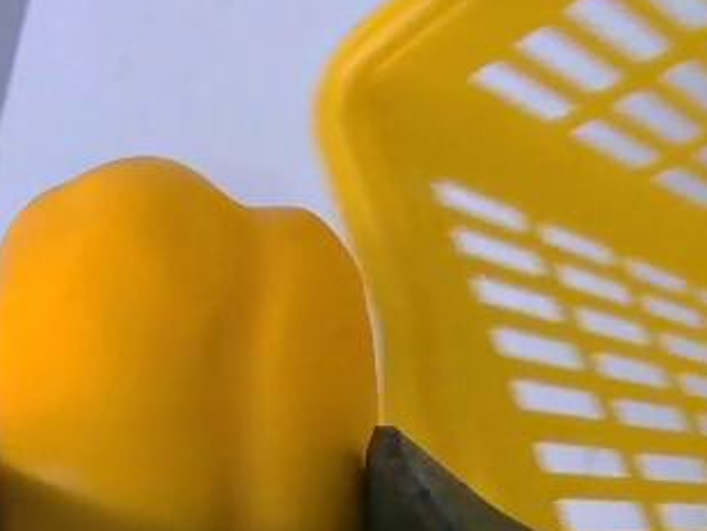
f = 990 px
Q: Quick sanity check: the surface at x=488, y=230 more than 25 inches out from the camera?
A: no
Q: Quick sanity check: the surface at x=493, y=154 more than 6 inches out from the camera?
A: yes
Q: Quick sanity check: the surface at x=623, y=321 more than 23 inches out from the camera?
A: no
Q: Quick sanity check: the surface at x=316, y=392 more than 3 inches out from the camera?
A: yes
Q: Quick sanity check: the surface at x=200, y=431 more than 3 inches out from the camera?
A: yes
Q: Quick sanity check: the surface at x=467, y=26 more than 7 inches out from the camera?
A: yes
